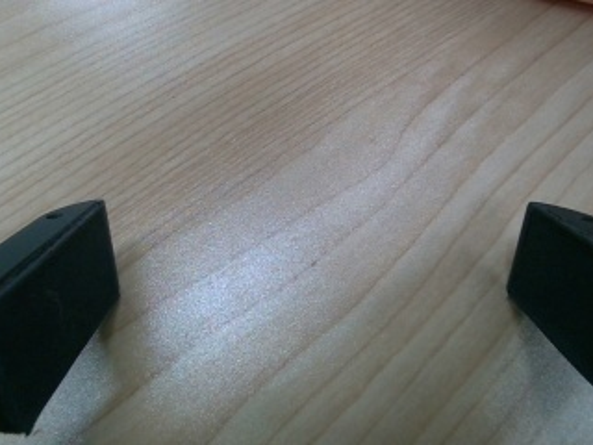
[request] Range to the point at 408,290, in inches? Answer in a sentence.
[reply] The point at 408,290 is at a depth of 4.0 in.
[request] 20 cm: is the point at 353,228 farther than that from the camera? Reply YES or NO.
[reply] NO
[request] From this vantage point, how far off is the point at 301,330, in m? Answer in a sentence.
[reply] In this image, the depth of the point at 301,330 is roughly 0.096 m.
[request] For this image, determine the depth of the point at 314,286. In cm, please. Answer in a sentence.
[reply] The range from the camera to the point at 314,286 is 10.0 cm.
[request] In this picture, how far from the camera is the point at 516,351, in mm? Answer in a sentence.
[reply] The camera sees the point at 516,351 at a depth of 96 mm.
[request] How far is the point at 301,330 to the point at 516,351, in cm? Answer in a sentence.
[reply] The distance of the point at 301,330 from the point at 516,351 is about 5.1 cm.
